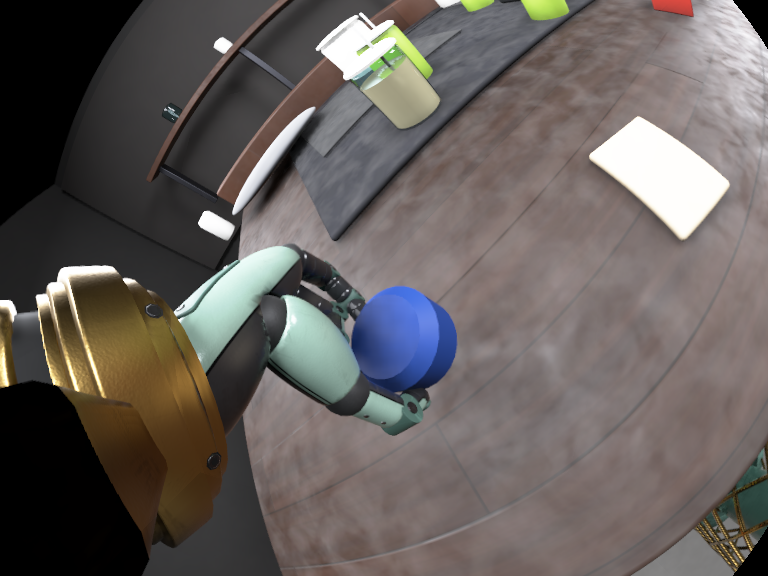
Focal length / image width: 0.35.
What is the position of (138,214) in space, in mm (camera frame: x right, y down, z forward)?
(-2154, -645, 1642)

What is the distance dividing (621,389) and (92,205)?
3095 mm

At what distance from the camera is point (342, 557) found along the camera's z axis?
18.7 cm

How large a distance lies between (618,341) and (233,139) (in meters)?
2.408

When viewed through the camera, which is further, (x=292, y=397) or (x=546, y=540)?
(x=292, y=397)

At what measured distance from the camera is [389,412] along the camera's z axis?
0.317 ft

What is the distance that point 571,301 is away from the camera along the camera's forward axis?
168 millimetres

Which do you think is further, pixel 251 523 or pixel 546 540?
pixel 251 523

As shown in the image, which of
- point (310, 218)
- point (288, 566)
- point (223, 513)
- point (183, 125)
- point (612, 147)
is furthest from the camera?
point (183, 125)

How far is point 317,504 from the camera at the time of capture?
9.38 inches

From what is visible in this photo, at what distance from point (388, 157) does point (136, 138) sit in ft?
7.788

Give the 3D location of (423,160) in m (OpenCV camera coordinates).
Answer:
(0.055, -0.177, 0.348)

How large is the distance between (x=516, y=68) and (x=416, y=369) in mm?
469

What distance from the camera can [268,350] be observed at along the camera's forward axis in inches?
2.68

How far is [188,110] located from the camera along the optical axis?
1.170 meters

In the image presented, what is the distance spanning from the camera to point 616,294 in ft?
0.477

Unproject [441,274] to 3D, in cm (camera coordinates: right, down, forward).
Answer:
(5.5, -1.3, 25.8)

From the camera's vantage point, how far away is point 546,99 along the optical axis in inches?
9.52

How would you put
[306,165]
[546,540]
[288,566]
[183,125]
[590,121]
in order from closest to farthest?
[546,540] → [590,121] → [288,566] → [306,165] → [183,125]

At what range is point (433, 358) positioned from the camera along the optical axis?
11.0cm

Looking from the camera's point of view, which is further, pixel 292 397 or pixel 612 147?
pixel 292 397

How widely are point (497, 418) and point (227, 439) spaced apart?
1.736m

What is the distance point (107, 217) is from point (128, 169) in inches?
21.58
